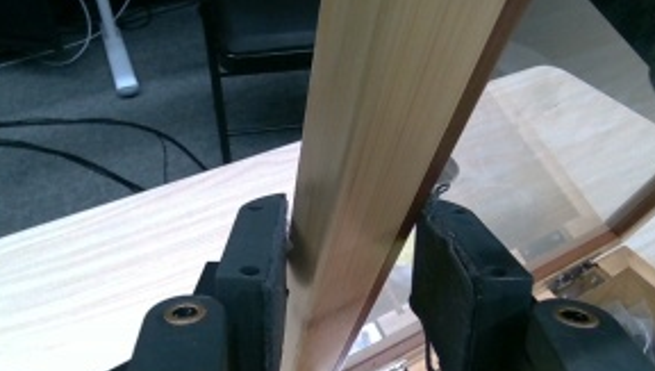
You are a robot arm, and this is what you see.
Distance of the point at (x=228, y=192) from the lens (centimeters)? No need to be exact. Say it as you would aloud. forty-two centimetres
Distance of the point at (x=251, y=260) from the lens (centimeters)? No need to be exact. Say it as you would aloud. eight centimetres
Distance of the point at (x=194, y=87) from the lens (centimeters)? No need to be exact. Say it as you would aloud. one hundred seventy centimetres
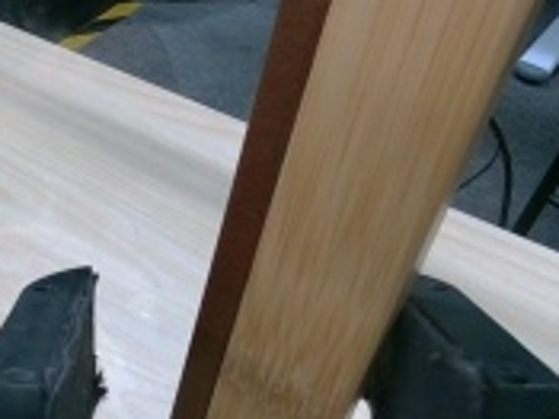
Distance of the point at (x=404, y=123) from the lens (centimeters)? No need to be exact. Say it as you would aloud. seven centimetres
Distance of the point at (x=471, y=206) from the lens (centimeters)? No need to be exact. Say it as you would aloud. one hundred thirty-two centimetres
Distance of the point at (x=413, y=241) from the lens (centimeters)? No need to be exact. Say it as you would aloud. eight centimetres
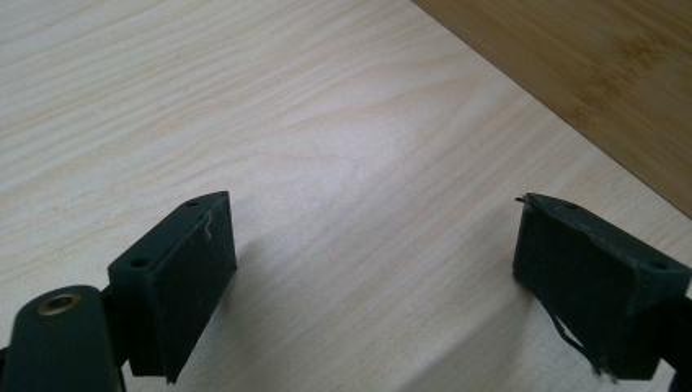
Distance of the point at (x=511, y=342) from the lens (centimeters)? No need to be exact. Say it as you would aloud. nine centimetres
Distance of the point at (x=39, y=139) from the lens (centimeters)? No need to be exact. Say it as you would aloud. twelve centimetres
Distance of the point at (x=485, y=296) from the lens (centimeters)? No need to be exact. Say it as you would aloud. ten centimetres
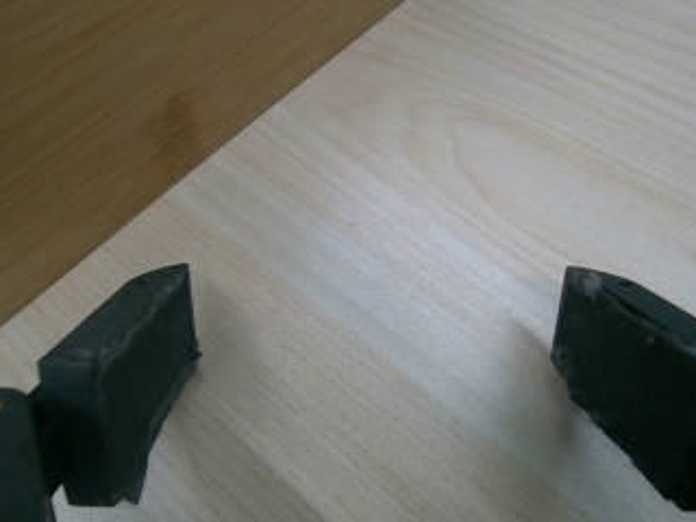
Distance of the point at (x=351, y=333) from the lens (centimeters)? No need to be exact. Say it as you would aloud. eleven centimetres
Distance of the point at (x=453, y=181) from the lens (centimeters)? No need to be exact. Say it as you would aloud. thirteen centimetres
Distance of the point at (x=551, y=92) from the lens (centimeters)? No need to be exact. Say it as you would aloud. fifteen centimetres
